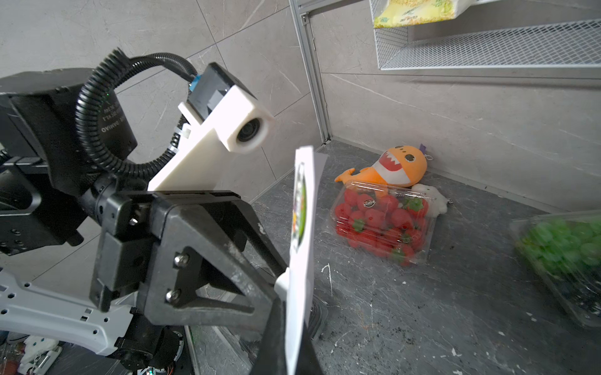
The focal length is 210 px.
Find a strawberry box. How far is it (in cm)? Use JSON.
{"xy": [382, 222], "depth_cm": 44.9}
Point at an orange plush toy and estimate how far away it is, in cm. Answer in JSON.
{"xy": [399, 168], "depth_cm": 50.9}
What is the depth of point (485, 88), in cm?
41.8
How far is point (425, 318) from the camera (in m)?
0.362
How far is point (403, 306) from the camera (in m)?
0.385
